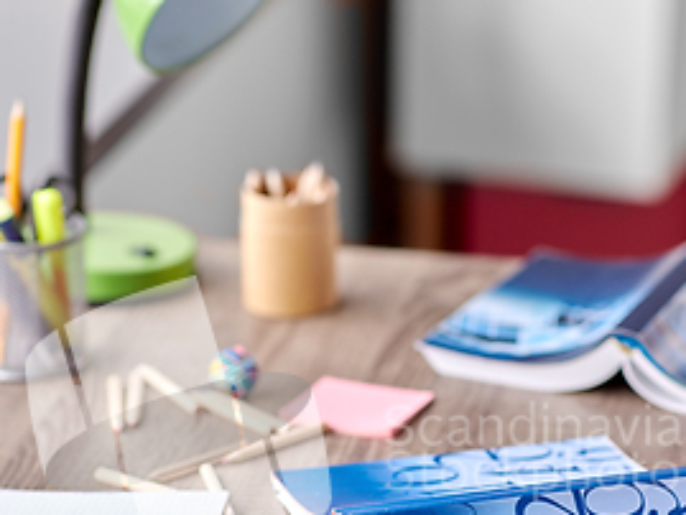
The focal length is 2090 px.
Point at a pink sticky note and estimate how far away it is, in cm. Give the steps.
Pixel: (358, 406)
Endpoints: (284, 406), (424, 406)
Apparent span = 424 − 284 = 140 px
Real span ≈ 8.5 cm
Distance from the camera = focal length × real span ÷ apparent span = 2090 × 8.5 ÷ 140 = 126.9 cm
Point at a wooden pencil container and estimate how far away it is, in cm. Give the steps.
Pixel: (289, 251)
Endpoints: (281, 317), (294, 174)
Apparent span = √((294 − 281)² + (317 − 174)²) = 144 px
Real span ≈ 9.4 cm
Distance from the camera = focal length × real span ÷ apparent span = 2090 × 9.4 ÷ 144 = 136.4 cm
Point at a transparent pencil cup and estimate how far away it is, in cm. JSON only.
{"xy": [19, 302], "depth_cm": 127.9}
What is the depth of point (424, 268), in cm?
148.5
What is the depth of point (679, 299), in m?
1.35
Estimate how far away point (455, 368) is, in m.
1.32
